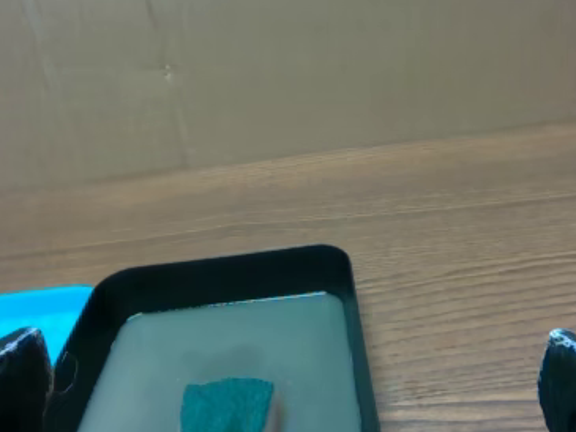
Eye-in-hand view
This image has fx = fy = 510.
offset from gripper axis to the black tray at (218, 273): left by 0.06 m; down by 0.16 m
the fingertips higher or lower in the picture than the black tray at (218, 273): lower
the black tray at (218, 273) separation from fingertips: 0.30 m
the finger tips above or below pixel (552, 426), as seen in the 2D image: above
